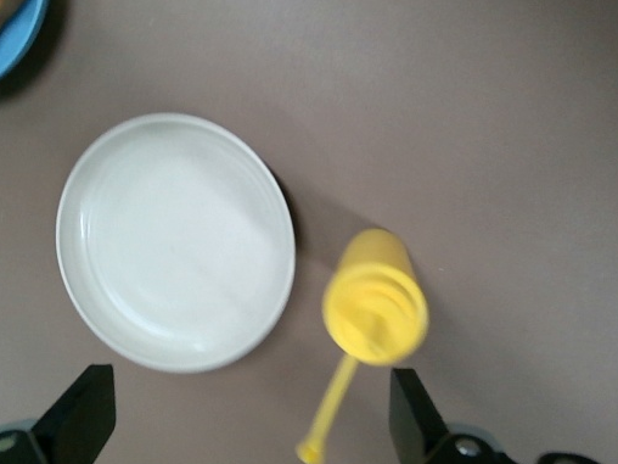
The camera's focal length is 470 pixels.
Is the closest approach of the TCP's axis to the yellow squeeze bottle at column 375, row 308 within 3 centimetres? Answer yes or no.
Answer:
no
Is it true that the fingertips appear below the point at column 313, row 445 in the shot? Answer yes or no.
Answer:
no
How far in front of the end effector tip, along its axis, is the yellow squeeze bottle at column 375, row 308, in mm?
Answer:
48 millimetres
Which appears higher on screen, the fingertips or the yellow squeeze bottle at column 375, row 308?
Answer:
the yellow squeeze bottle at column 375, row 308
